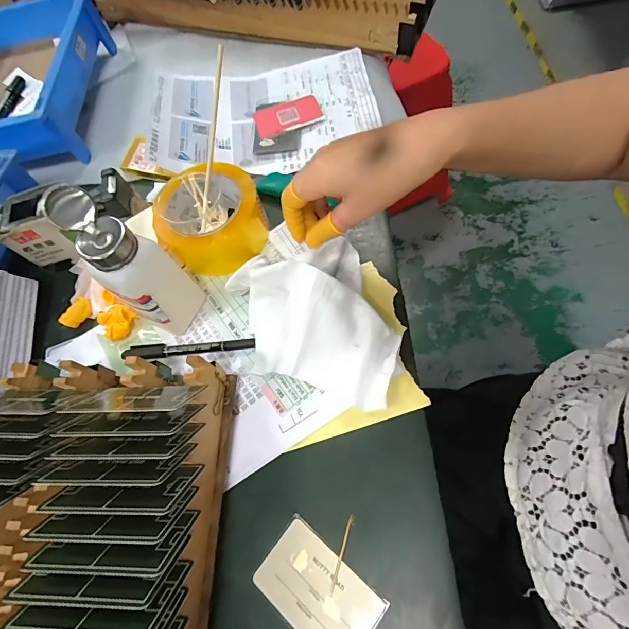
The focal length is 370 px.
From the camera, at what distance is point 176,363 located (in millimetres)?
366

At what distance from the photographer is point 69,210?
0.909ft

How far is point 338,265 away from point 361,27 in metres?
0.368

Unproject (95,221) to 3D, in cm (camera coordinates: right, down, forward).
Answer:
(-17.1, -7.3, 28.8)

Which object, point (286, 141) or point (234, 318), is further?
point (286, 141)

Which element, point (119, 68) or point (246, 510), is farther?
point (119, 68)

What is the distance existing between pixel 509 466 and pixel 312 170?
1.140 feet

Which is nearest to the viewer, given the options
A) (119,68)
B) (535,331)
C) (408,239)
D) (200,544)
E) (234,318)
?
(200,544)

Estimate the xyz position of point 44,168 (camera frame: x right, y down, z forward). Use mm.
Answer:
(-374, -202, 511)

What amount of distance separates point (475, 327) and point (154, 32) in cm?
102.5

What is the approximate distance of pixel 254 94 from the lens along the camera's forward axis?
20.29 inches

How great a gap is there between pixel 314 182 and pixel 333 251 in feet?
0.330

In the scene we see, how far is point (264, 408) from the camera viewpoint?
0.334 metres

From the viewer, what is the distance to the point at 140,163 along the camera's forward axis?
1.620 feet

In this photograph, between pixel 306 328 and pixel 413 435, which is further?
pixel 306 328

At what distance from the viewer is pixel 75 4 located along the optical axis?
54.6 centimetres

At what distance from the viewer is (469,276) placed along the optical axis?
1.162 m

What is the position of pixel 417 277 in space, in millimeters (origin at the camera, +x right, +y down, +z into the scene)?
(333, -119, 1197)

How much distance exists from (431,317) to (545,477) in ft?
2.706

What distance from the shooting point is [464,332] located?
1091mm

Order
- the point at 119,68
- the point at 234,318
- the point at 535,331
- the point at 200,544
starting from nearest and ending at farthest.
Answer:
the point at 200,544
the point at 234,318
the point at 119,68
the point at 535,331

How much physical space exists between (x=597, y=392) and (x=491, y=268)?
2.923ft

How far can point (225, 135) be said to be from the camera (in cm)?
49.1
